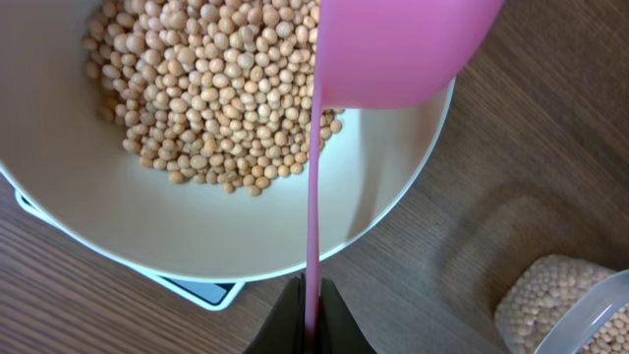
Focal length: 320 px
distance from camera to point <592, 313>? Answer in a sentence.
The camera is 18.0 centimeters from point <592, 313>.
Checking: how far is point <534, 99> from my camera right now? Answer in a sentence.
I'd estimate 22.4 centimeters.
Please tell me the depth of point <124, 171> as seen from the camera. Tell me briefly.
Around 15.2 centimeters.
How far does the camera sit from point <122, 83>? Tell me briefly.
Roughly 14.9 centimeters.
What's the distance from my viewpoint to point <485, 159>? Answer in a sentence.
It's about 23.0 centimeters away.
